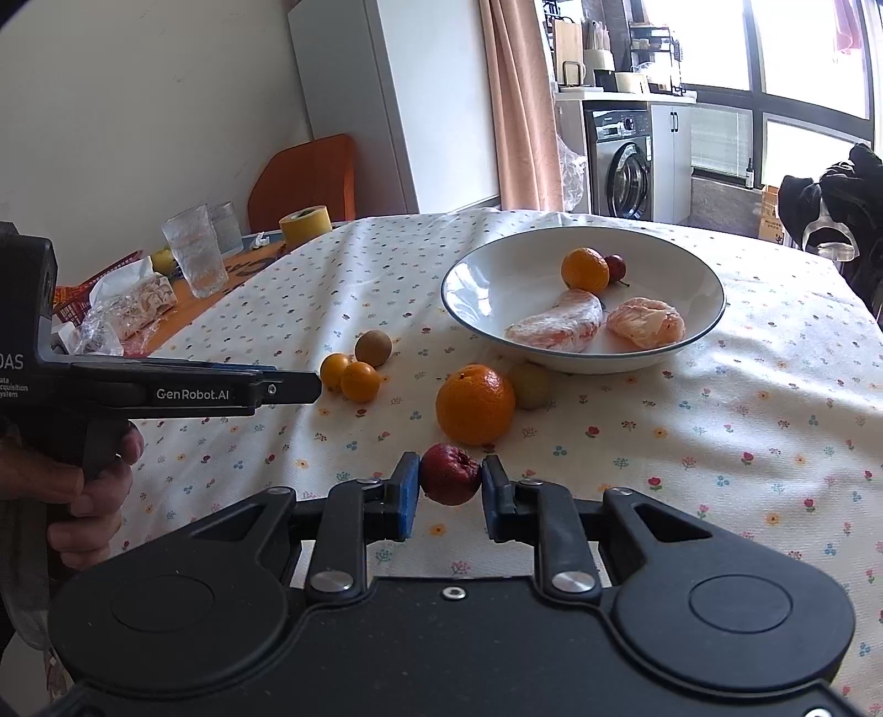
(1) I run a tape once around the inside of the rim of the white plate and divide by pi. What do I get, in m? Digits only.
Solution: 0.196
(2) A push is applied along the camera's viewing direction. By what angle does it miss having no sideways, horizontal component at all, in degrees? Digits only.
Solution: 55
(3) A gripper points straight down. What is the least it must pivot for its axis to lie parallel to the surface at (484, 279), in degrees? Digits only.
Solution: 48
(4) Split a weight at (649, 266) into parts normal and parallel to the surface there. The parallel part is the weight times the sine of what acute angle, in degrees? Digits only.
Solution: 38
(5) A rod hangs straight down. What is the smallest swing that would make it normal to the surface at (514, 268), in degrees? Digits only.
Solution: 39
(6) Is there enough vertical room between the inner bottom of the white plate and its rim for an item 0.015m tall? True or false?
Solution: true
